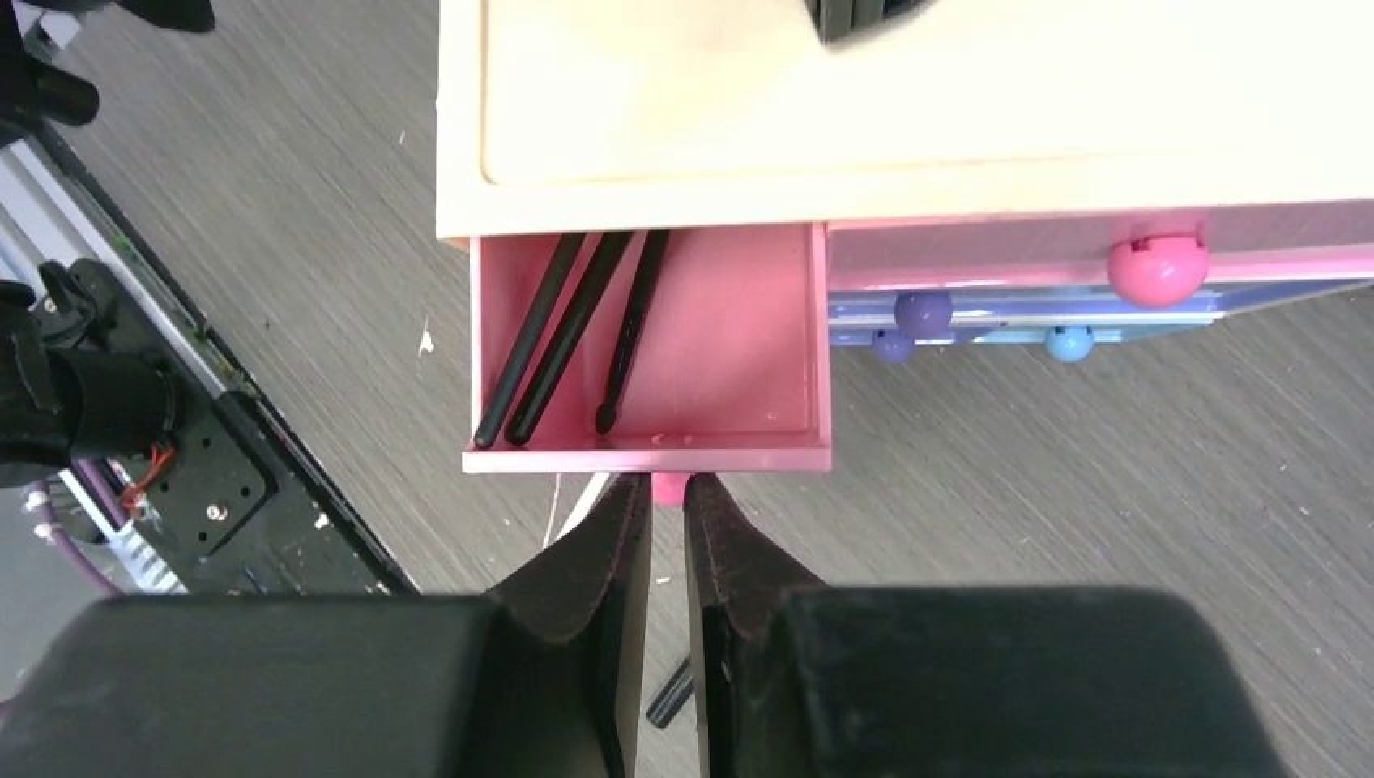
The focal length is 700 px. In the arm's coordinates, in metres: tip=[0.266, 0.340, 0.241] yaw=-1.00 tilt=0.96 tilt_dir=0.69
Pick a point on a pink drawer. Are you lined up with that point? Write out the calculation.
Pink drawer: pixel (728, 393)
Going straight down, the gripper lands at: (743, 464)
Error right in the picture ≈ 0.012 m, after correcting for the viewing angle (in raw pixels, the point is left of the landing spot)
Error up in the picture ≈ 0.021 m
Picture right, in the arm's axes = (cos(yaw), sin(yaw)) = (cos(-1.00), sin(-1.00)) = (0.540, -0.841)
Picture up, in the arm's axes = (-sin(yaw), cos(yaw)) = (0.841, 0.540)
Move = error right · picture right + error up · picture up = 0.012 · (0.540, -0.841) + 0.021 · (0.841, 0.540) = (0.024, 0.001) m
Target = tip + move = (0.266, 0.340) + (0.024, 0.001) = (0.290, 0.341) m
Distance to move = √(0.024² + 0.001²) = 0.024 m
Lined up (within 0.02 m)? 0.024 ≥ 0.02, so no
